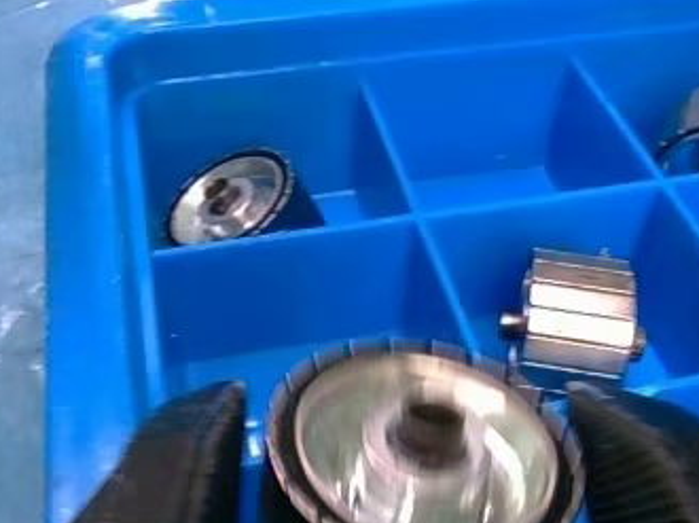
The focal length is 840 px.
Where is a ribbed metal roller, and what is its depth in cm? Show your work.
Position in the image: (424, 475)
Edge pixels: (264, 499), (572, 522)
Apparent size = √((572 − 264)² + (522 − 499)²) = 309 px
Real size ≈ 3.4 cm
Distance = focal length × real size / apparent size = 840 × 3.4 / 309 = 9.2 cm
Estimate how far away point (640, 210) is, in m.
0.183
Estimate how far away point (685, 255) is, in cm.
17.7
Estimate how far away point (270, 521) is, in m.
0.098
